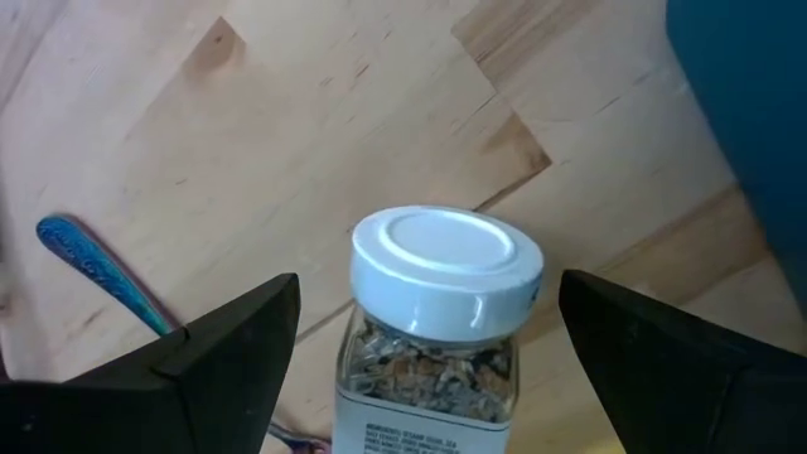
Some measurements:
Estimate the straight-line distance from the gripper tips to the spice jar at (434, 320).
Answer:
~2.6 centimetres
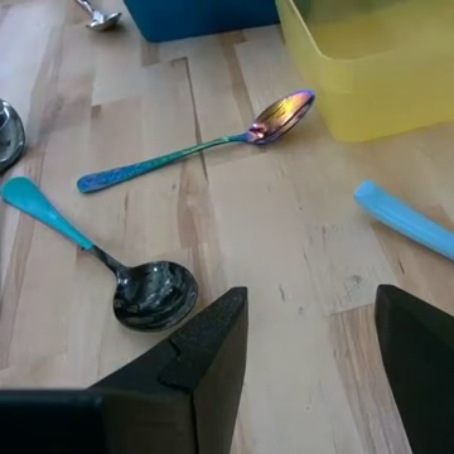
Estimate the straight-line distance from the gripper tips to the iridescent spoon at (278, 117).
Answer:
~19.7 centimetres
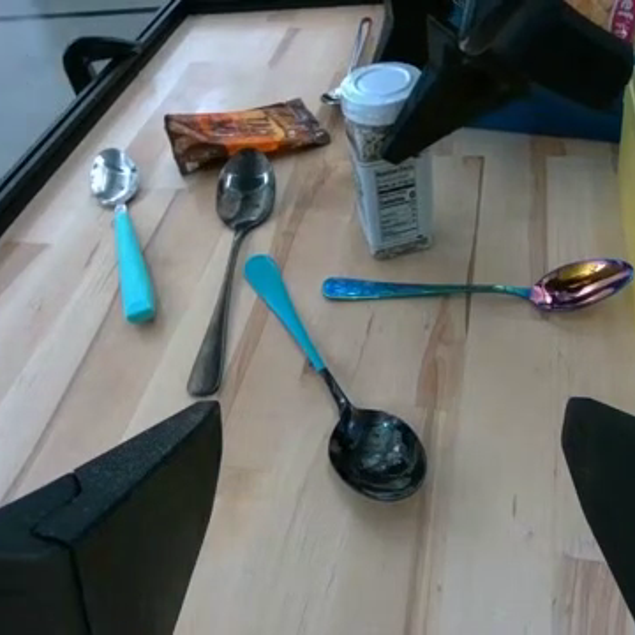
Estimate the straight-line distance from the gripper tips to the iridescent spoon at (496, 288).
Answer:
~24.3 centimetres
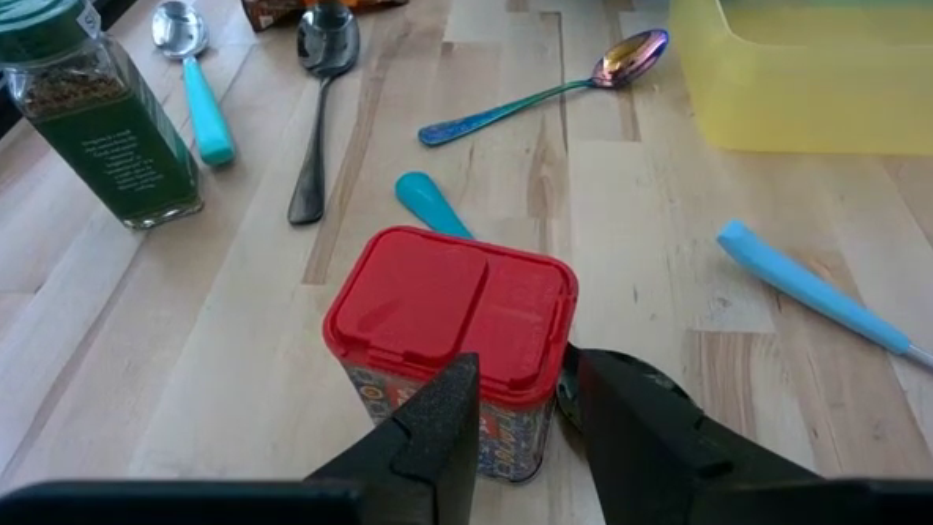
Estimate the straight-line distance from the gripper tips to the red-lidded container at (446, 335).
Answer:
~3.2 centimetres
